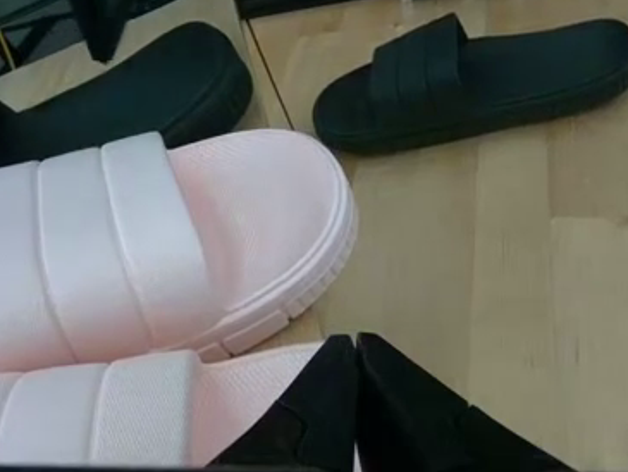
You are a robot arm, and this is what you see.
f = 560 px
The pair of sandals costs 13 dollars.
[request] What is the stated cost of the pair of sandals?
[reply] 13 dollars
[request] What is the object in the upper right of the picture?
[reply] It is a black slide sandal.
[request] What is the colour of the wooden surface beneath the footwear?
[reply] Light brown
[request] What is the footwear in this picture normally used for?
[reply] Wearing on the feet
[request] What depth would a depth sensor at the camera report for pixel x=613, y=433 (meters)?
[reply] The depth is 0.277 m.
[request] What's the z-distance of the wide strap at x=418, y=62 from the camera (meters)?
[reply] Maybe 0.409 m.
